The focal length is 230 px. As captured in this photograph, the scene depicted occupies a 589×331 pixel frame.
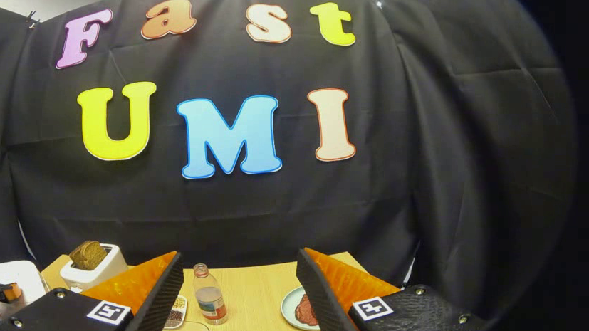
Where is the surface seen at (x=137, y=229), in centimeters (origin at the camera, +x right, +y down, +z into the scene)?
(-54.8, 27.6, 65.6)

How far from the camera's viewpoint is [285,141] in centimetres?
79.9

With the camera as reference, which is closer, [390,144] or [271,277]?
[271,277]

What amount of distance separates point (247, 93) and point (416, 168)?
77.1 centimetres

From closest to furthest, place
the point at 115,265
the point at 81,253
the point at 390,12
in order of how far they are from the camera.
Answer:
the point at 81,253
the point at 115,265
the point at 390,12

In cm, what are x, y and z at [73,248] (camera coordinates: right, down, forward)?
(-87.2, 42.5, 55.4)

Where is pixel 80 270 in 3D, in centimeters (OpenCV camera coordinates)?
(-48.0, 30.6, 30.6)

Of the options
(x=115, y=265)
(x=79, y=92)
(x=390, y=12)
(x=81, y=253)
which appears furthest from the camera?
(x=390, y=12)

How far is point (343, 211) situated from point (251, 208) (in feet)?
1.157

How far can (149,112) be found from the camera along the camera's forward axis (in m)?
0.647

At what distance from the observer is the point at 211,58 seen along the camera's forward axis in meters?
0.705

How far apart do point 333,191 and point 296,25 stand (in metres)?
0.775

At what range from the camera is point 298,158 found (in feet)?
2.670

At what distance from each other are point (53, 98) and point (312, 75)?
1.056m

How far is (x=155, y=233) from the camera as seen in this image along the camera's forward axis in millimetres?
680

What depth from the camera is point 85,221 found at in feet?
1.897

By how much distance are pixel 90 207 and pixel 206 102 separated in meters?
0.636

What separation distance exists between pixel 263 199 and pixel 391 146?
0.578 m

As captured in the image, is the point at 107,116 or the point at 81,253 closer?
the point at 81,253

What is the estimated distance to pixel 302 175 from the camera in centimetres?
81.9

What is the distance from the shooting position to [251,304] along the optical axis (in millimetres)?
500

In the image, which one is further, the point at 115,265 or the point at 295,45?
the point at 295,45

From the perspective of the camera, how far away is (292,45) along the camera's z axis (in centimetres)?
79.8
